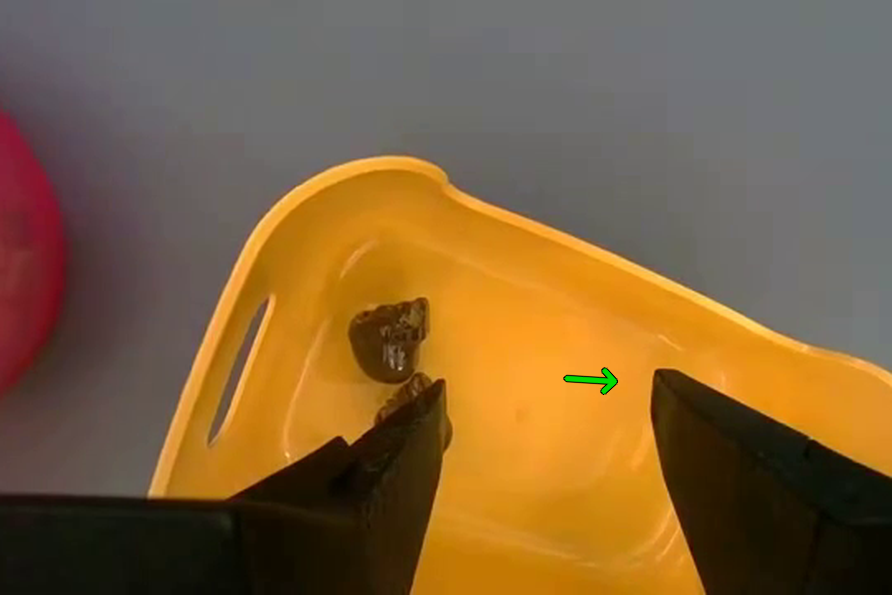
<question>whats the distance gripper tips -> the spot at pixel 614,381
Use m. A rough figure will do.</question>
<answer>0.07</answer>
